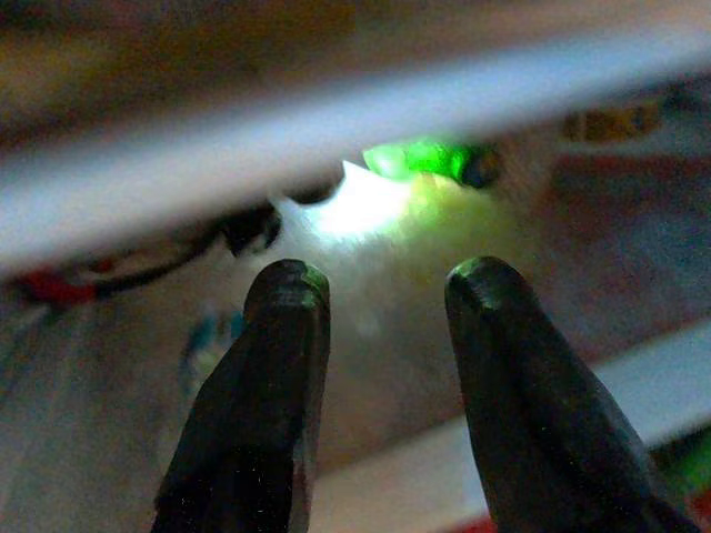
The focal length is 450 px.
Can you tell how far the surface at (392, 279) is from the camera?
about 300 millimeters
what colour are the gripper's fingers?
the gripper's fingers are black.
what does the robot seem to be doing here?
reaching into a dim, cluttered space
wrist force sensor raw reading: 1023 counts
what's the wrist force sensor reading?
1023 counts
Now find how far the surface at (471, 198) is from the surface at (481, 223).
about 36 millimeters
Check which of the surface at (393, 374) and the spot seen at (378, 223) is farther from the camera.
the spot seen at (378, 223)
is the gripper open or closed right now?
it's open
